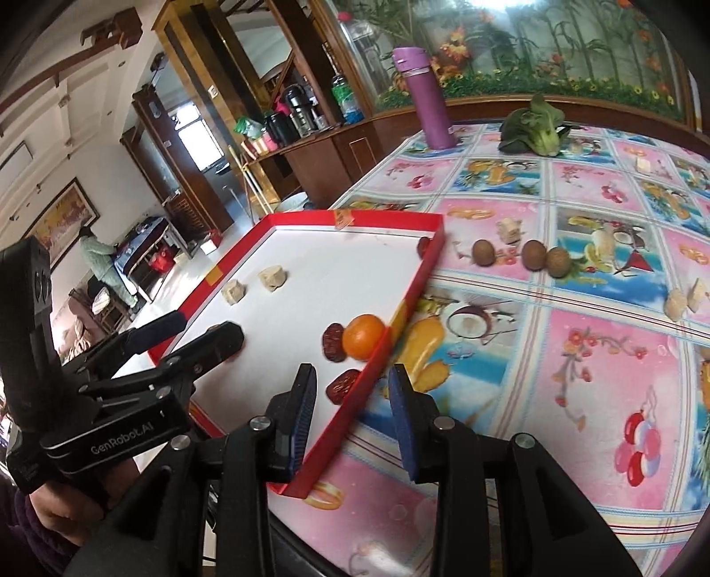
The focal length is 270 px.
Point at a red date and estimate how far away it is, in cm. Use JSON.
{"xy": [336, 391], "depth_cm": 16.8}
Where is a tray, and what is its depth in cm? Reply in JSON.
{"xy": [366, 267], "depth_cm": 26.8}
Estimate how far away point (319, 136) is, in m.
1.361
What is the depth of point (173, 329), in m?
0.184
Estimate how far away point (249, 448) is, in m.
0.065
